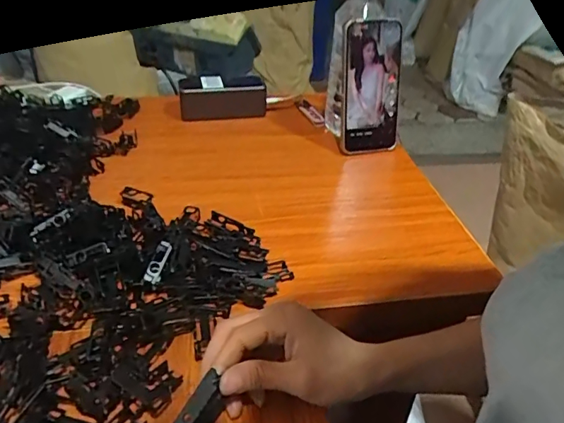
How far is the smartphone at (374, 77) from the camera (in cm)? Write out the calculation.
Edge pixels: (373, 19), (369, 152)
Physical size across the line of sight ≈ 17.3 cm
Size in pixels = √((373 − 369)² + (152 − 19)²) = 133 px
Focal length ≈ 480 px
Depth = focal length × physical size ÷ size in pixels = 480 × 17.3 ÷ 133 = 62.4 cm
